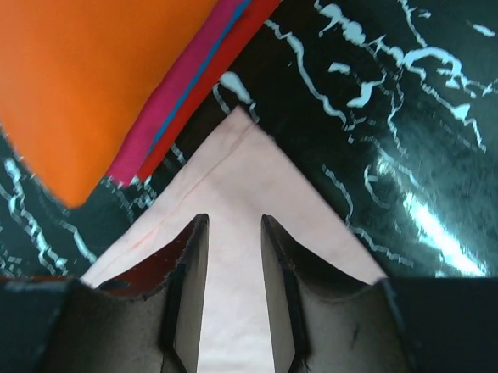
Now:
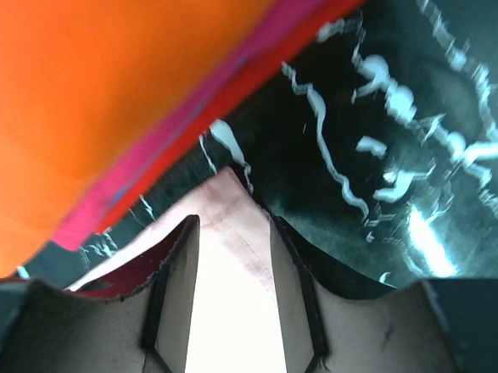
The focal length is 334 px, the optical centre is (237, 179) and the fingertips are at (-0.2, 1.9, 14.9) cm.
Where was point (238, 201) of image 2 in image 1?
[247, 130]
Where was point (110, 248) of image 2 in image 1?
[151, 198]
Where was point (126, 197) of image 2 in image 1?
[160, 144]
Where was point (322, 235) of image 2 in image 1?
[315, 147]
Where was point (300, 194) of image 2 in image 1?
[294, 117]
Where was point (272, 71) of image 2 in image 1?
[260, 21]
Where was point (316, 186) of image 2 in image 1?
[304, 108]
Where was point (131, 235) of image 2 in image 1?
[165, 183]
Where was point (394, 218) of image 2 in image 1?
[366, 120]
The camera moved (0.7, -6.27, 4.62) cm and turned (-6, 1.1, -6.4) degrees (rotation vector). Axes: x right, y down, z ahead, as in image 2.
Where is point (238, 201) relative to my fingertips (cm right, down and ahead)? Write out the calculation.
In image 1: (247, 130)
Lens distortion: small
With the camera's turn undone = (247, 130) rotated by (6, -1.1, 6.4) degrees = (248, 95)
Disparity in y = 95 - 201 = -106 px
Pixels from centre = 95 - 179 = -84 px
Depth = (focal length · move down - pixels from centre · move ahead) / disparity = (334 · (-6.27) - (-84) · 4.62) / (-106) = (-2094.18 - (-388.08)) / (-106) = -1706.1 / (-106) = 16.1 cm
Right of the camera = (x - centre x) · depth / focal length = (238 - 237) · 16.1 / 334 = 0.0 cm
Down from the camera = (y - centre y) · depth / focal length = (201 - 179) · 16.1 / 334 = 1.1 cm
Offset = (right, down, depth) - fingertips = (0.0, 1.1, 16.1) - (-0.2, 1.9, 14.9) = (0.2, -0.8, 1.2) cm
Between the fingers? maybe
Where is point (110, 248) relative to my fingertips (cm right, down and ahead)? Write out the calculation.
In image 1: (151, 198)
Lens distortion: small
With the camera's turn undone = (151, 198) rotated by (6, -1.1, 6.4) degrees = (144, 153)
Disparity in y = 153 - 248 = -95 px
Pixels from centre = 153 - 179 = -26 px
Depth = (focal length · move down - pixels from centre · move ahead) / disparity = (334 · (-6.27) - (-26) · 4.62) / (-95) = (-2094.18 - (-120.12)) / (-95) = -1974.06 / (-95) = 20.8 cm
Right of the camera = (x - centre x) · depth / focal length = (110 - 237) · 20.8 / 334 = -7.9 cm
Down from the camera = (y - centre y) · depth / focal length = (248 - 179) · 20.8 / 334 = 4.3 cm
Offset = (right, down, depth) - fingertips = (-7.9, 4.3, 20.8) - (-0.2, 1.9, 14.9) = (-7.7, 2.4, 5.9) cm
Between the fingers? no
